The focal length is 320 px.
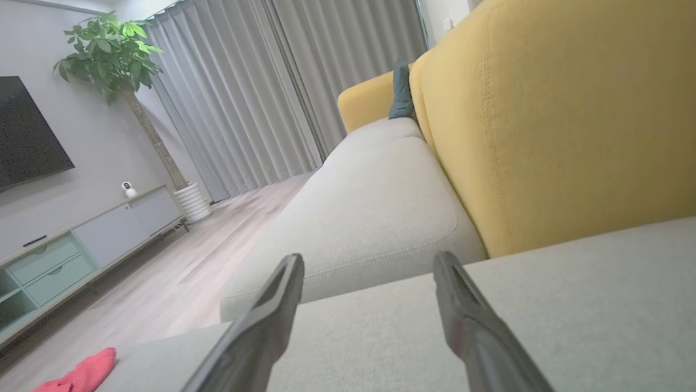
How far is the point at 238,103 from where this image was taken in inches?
150.20

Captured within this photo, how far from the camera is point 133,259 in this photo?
2916mm

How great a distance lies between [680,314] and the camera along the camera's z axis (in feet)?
0.713

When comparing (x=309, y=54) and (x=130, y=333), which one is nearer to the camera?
(x=130, y=333)

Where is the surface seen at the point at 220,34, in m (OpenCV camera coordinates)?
(-1.317, -1.669, 3.625)

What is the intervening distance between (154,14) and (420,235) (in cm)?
416.7

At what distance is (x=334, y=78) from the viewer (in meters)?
3.644

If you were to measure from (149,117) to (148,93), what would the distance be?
34.8 centimetres

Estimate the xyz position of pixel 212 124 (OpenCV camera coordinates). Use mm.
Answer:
(-1559, -815, 3926)

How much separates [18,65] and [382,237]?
3.343 meters

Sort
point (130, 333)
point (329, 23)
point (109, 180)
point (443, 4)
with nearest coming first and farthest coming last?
point (130, 333), point (443, 4), point (109, 180), point (329, 23)

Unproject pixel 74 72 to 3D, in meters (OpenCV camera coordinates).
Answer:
(-2.329, -1.047, 2.918)

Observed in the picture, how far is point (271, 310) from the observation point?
8.2cm

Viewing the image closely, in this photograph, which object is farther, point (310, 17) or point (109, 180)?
point (310, 17)

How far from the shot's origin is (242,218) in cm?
285.6

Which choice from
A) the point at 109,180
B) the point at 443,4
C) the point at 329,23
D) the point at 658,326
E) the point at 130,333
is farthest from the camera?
the point at 329,23

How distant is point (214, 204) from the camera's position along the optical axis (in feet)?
13.760

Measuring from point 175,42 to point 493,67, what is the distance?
4.116m

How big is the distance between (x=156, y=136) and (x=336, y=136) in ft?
6.060

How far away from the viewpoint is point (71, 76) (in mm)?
2922

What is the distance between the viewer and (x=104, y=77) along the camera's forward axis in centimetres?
303.2

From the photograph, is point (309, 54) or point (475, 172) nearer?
point (475, 172)

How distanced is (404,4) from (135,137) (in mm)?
2960
